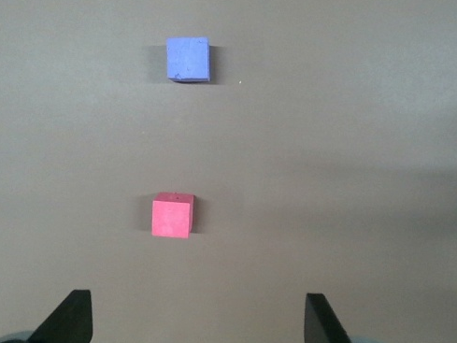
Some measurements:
What horizontal-and-vertical displacement aligns the gripper with the block near (188, 53), in centimetres? A rough figure will do. 4 cm to the left and 21 cm up should do it.
Does the TCP fall short of the block near (188, 53) after 56 cm along its heading? Reply YES or NO. NO
